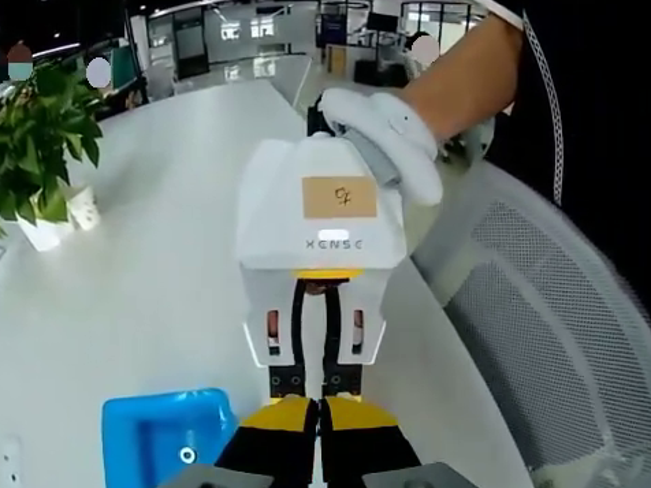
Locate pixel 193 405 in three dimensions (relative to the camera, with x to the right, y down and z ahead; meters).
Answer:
(-0.108, 0.130, 0.191)

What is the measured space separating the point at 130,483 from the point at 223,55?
6.032 m

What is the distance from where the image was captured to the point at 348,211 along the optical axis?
0.100 m

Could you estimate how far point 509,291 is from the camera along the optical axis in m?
0.273

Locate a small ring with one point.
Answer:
(188, 455)

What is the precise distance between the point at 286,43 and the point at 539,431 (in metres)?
5.963

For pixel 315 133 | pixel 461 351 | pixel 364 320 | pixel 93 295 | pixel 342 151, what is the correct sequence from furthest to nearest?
pixel 93 295 > pixel 461 351 > pixel 364 320 > pixel 315 133 > pixel 342 151

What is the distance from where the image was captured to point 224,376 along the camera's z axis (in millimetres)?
249

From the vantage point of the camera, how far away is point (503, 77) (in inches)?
8.33

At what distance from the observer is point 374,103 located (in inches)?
4.20

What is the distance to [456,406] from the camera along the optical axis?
22.8 centimetres

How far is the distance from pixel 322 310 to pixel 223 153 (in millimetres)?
477

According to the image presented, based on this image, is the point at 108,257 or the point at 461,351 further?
the point at 108,257

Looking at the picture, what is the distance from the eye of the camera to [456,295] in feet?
1.101

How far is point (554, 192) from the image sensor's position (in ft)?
0.737

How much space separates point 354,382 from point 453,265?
9.41 inches

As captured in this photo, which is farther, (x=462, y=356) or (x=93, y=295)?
(x=93, y=295)

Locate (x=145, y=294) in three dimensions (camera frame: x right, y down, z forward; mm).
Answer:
(-233, 61, 318)
